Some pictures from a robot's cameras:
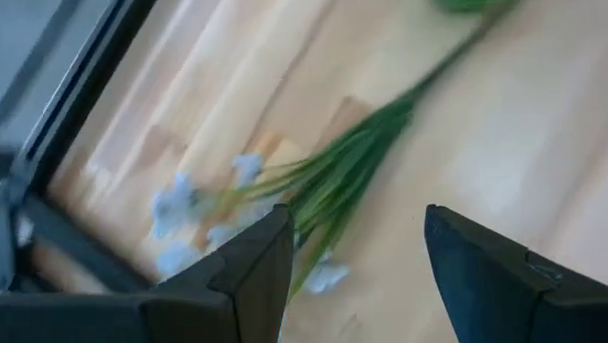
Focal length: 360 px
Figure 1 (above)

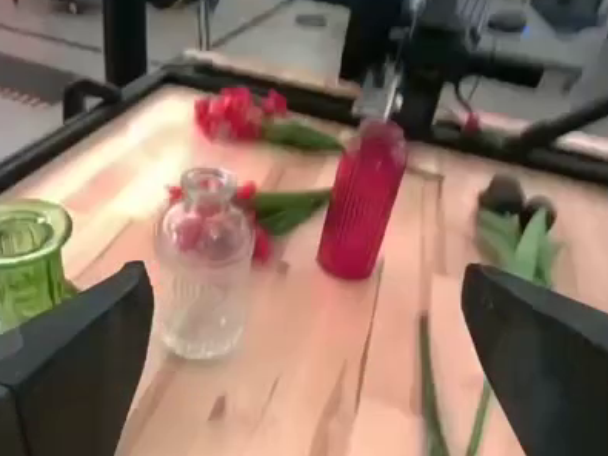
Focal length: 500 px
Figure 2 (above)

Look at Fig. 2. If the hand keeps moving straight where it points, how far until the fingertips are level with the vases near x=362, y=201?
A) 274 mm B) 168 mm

A)

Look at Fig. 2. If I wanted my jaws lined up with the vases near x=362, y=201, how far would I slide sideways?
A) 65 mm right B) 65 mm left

A)

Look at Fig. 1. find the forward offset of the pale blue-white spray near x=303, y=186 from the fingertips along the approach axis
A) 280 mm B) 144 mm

B)

